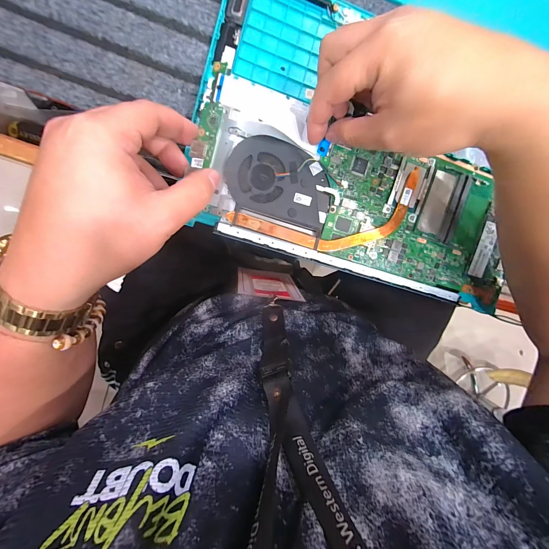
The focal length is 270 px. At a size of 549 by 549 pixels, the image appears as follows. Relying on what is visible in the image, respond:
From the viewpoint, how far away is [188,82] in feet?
0.781

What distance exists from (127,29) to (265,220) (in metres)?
0.198

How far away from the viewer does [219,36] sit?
0.752ft

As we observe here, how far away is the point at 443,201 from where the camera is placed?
0.276 metres

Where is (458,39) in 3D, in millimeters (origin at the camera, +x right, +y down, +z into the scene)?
(104, -133, 151)

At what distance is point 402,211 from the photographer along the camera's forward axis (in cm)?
27.1

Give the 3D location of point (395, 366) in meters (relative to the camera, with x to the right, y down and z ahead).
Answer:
(0.140, 0.105, 0.317)

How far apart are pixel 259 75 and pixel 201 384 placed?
0.281m

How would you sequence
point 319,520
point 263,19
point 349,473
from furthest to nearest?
point 263,19
point 349,473
point 319,520

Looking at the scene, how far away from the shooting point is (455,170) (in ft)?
0.898

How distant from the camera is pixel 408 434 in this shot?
0.799 feet

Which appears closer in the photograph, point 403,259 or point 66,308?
point 66,308

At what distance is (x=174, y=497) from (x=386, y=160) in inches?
12.29

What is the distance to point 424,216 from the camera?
0.276 m

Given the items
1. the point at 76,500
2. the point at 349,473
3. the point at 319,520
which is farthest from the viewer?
the point at 349,473

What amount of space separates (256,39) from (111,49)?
4.89 inches

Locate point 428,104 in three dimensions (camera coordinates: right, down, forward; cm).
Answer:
(9.2, -10.2, 16.1)

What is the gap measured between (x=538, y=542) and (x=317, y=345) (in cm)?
20.6

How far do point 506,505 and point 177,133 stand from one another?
35.3 centimetres

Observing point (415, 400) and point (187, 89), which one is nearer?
point (187, 89)

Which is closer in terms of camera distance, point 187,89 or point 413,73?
point 413,73

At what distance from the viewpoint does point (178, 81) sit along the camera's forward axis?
236 mm

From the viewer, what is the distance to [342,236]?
10.61 inches
